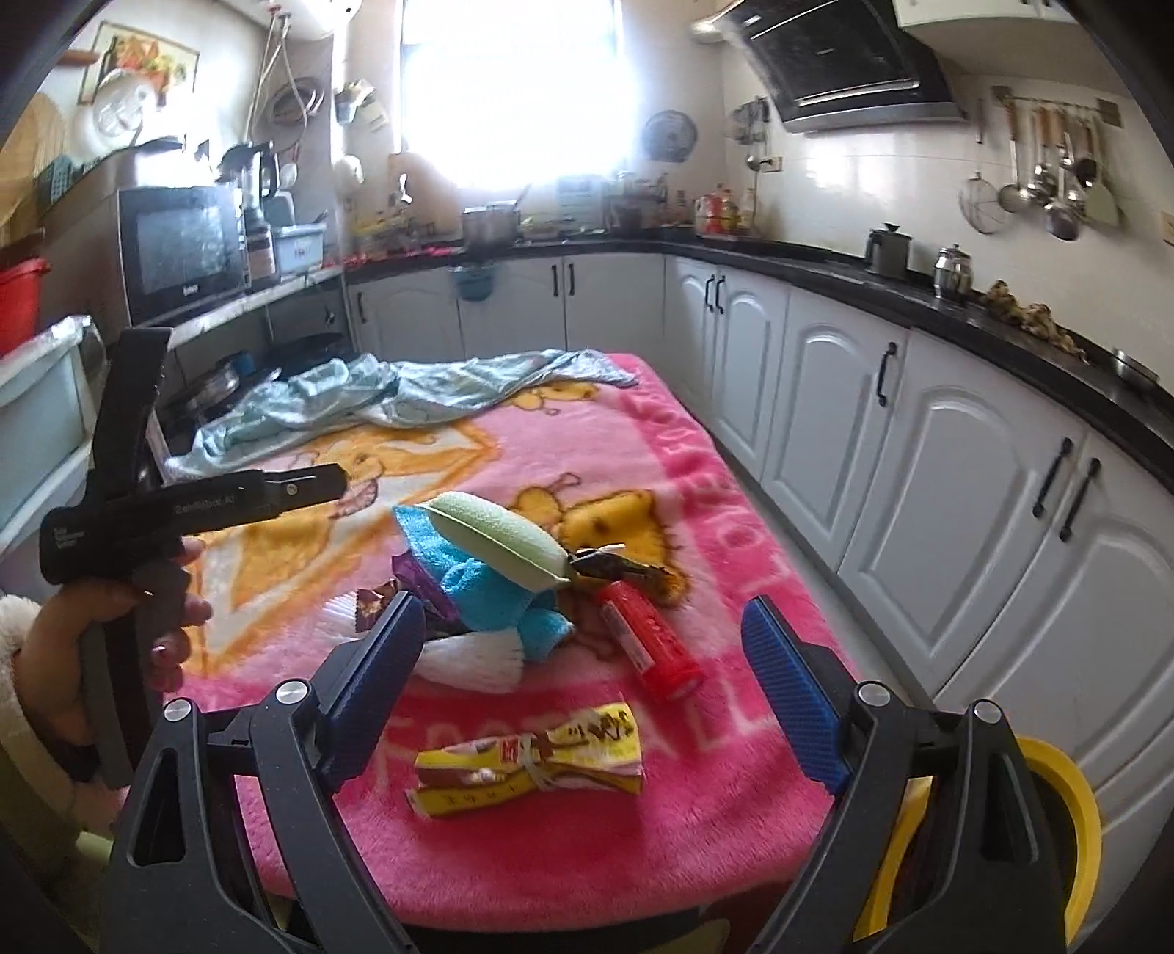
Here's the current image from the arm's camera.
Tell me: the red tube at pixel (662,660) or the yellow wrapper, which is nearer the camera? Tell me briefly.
The yellow wrapper is in front.
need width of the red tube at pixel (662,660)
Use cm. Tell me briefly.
Approximately 3.1 cm.
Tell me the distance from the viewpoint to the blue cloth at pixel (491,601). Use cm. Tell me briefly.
Estimated at 27.1 cm.
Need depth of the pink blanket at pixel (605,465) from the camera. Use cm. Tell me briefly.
I'd estimate 48.2 cm.
